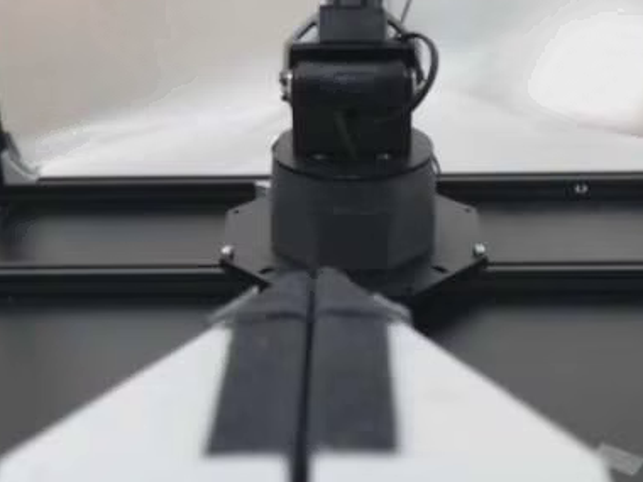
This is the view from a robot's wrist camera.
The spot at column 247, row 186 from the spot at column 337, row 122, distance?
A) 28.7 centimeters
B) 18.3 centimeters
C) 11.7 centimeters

A) 28.7 centimeters

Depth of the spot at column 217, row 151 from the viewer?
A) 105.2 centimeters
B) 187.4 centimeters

A) 105.2 centimeters

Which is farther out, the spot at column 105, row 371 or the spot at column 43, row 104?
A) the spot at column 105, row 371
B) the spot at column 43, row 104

B) the spot at column 43, row 104

